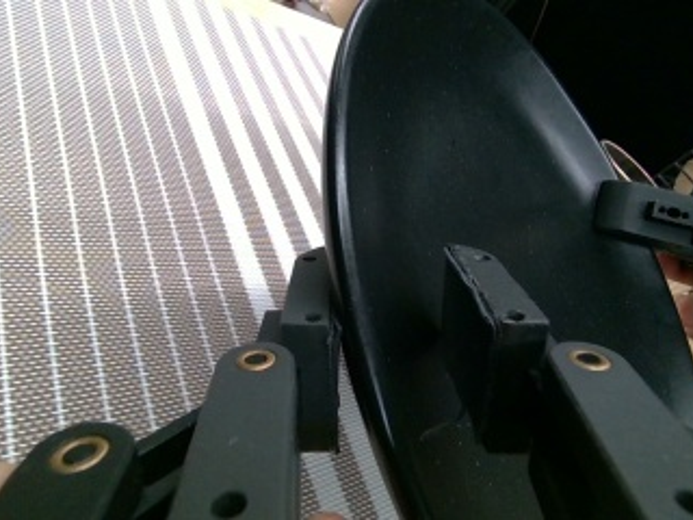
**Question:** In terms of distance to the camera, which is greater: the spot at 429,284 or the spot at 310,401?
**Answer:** The spot at 429,284.

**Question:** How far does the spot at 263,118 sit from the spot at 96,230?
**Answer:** Approx. 13.9 cm.

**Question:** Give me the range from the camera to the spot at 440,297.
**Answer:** Approx. 12.2 cm.

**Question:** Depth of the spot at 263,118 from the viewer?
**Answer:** Approx. 29.2 cm.

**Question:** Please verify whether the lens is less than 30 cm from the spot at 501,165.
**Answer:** Yes.

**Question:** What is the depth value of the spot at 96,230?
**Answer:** Approx. 18.5 cm.

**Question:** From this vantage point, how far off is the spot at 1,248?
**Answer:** Approx. 16.2 cm.

